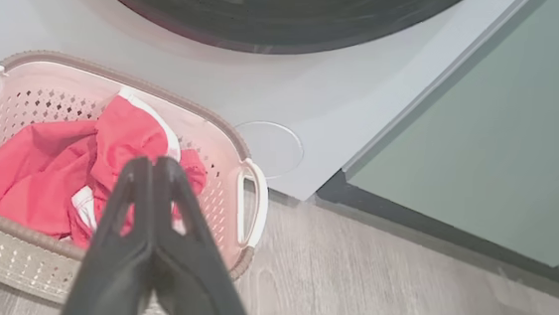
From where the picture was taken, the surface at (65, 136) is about 53.1 cm away.
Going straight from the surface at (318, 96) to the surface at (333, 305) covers 30.0 cm.
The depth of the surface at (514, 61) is 61.3 cm.
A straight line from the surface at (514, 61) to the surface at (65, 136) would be 52.3 cm long.
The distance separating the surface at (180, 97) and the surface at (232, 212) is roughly 14.9 cm.
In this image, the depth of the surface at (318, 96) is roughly 62.4 cm.
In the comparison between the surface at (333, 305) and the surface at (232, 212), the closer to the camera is the surface at (232, 212).
